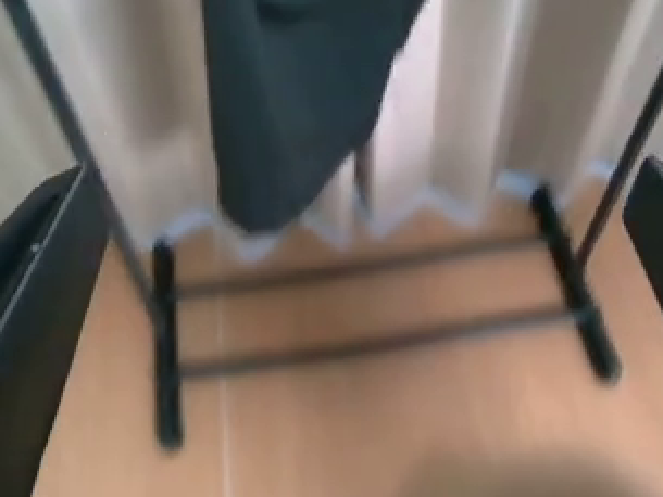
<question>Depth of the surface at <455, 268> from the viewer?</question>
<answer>The camera is 142.1cm from the surface at <455, 268>.</answer>
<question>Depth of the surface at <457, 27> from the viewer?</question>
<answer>The camera is 107.1cm from the surface at <457, 27>.</answer>
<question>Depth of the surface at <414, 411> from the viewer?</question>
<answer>The camera is 126.5cm from the surface at <414, 411>.</answer>
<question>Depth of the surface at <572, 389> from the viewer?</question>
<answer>The camera is 127.3cm from the surface at <572, 389>.</answer>
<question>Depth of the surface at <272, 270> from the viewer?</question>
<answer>The camera is 144.4cm from the surface at <272, 270>.</answer>
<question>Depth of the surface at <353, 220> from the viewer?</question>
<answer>The camera is 143.0cm from the surface at <353, 220>.</answer>
